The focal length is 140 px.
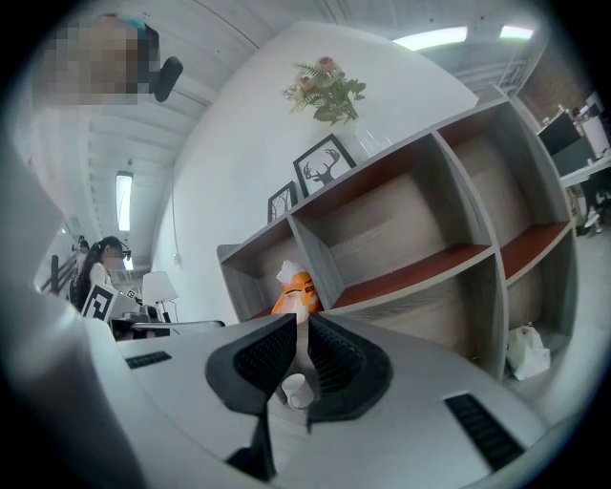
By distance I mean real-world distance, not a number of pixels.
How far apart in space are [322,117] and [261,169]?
338 mm

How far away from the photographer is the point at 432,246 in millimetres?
268

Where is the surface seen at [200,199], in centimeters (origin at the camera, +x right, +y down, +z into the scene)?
(-74.6, -31.0, 87.1)

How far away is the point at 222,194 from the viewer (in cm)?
69.4

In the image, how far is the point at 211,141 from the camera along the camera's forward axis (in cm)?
83.7

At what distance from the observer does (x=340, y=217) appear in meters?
0.381

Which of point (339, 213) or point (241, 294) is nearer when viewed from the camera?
point (339, 213)

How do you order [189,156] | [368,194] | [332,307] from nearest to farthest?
[332,307] → [368,194] → [189,156]

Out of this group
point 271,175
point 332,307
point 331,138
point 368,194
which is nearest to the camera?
point 332,307

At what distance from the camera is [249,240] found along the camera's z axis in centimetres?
36.2

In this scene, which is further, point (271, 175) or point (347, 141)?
point (271, 175)

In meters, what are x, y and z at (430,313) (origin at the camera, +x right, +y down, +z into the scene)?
(0.304, 0.173, 0.265)

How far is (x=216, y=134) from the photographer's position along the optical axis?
0.805 metres

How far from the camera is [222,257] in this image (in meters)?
0.433

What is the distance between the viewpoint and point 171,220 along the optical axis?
1360 millimetres

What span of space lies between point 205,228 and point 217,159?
44.3cm

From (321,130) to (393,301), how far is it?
546 millimetres

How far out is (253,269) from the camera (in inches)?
21.38

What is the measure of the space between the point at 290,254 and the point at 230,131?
860mm

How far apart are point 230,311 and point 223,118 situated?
1.285m

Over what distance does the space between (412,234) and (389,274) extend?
10.9cm

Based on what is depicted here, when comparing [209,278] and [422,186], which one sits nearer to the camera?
[422,186]

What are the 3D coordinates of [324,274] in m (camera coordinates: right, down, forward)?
(0.041, 0.069, 0.304)
